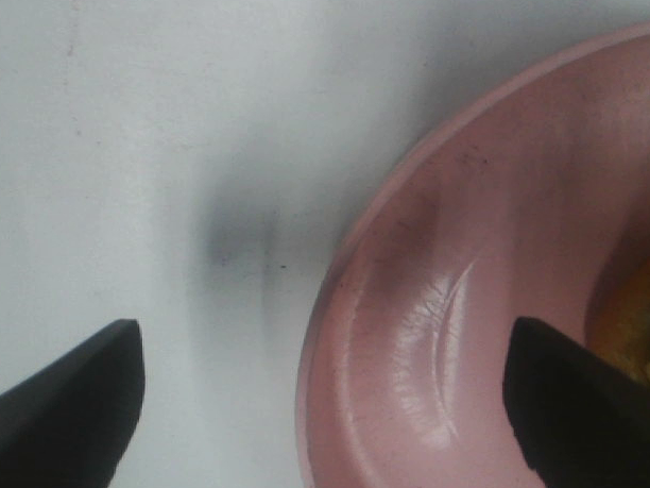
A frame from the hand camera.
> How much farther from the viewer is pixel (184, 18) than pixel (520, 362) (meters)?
around 0.030 m
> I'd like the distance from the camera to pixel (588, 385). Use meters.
around 0.091 m
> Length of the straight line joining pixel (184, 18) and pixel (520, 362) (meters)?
around 0.121 m
